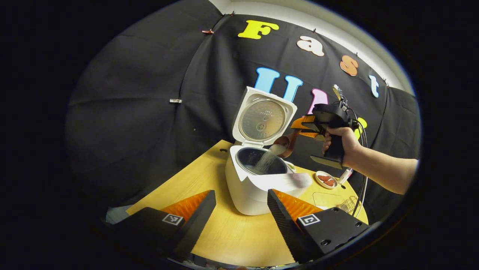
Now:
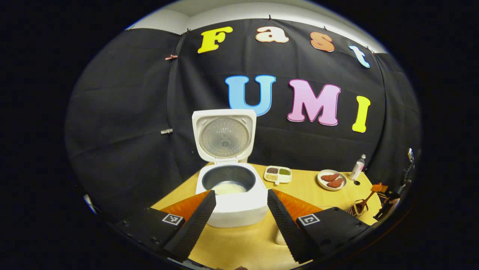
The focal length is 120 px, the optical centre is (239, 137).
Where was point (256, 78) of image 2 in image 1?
[286, 77]
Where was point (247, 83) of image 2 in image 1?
[277, 78]
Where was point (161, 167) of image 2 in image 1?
[156, 141]
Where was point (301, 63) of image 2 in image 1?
[326, 78]
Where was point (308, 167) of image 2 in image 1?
[305, 166]
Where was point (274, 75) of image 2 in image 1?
[302, 80]
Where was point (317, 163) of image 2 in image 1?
[313, 165]
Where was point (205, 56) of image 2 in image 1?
[244, 41]
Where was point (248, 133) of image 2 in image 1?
[284, 122]
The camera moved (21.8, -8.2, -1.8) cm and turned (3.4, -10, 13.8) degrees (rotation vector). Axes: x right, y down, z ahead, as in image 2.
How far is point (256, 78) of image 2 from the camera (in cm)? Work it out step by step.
Match in image 1: (286, 77)
Lens distortion: too large to triangulate
Depth by eye ~ 67.7 cm
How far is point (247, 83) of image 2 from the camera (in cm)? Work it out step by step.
Match in image 1: (277, 78)
Lens distortion: too large to triangulate
Depth by eye ~ 70.8 cm
